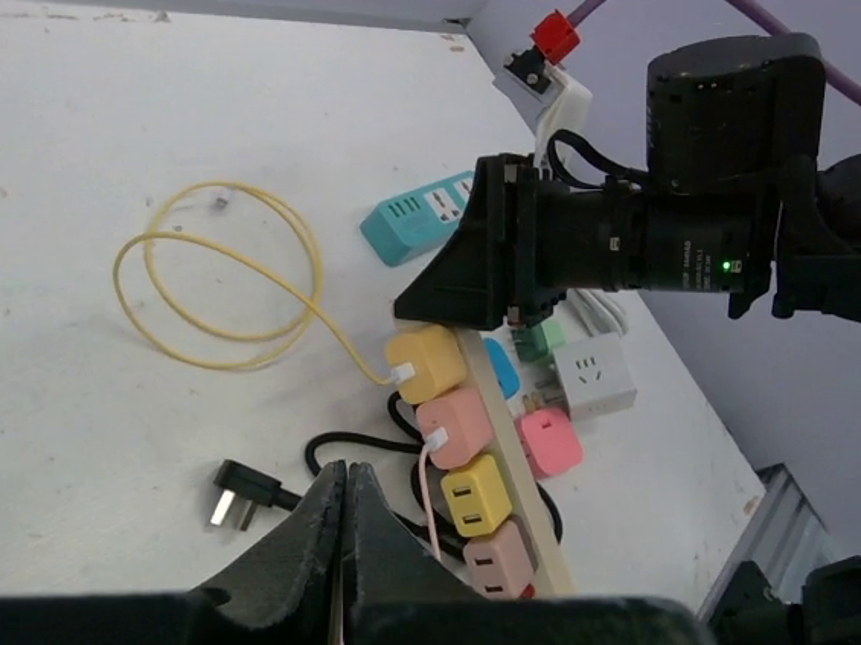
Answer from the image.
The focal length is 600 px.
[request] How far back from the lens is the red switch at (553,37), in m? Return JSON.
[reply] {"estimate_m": 0.308}
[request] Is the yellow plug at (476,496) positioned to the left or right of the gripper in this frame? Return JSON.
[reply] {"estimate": "right"}
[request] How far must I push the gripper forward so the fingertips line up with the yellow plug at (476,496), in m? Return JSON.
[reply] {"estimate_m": 0.101}
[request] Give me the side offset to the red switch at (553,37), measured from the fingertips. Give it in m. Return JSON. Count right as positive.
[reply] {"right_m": 0.099}
